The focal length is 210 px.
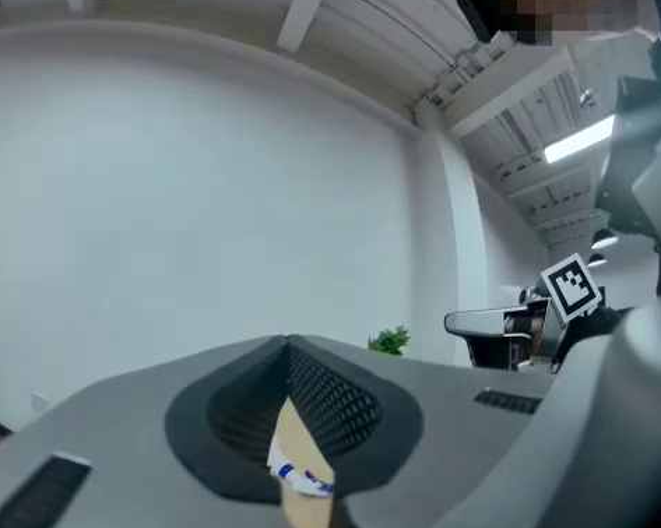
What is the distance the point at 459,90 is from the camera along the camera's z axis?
1.852m

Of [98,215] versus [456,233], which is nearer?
[98,215]

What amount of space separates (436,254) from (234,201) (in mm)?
1793

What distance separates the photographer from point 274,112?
4.335ft

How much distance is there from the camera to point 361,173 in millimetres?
1682

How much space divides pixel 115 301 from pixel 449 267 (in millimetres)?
2409

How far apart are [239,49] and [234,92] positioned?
0.494 meters

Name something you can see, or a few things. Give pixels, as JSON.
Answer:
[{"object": "bottle", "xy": [302, 478]}]

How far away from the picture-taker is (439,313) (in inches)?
72.65

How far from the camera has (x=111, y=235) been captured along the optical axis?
773 millimetres

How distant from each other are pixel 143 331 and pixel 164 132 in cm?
123.1

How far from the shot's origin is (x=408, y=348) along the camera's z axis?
1.795 metres

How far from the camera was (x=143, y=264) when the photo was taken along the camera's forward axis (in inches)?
34.29

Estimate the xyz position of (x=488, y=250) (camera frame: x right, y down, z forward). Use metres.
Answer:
(2.339, -0.120, 2.856)

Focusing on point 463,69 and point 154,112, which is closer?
point 154,112

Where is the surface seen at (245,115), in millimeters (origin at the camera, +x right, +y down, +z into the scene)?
(-592, -1072, 1201)

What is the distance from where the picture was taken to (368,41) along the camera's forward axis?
1401 mm
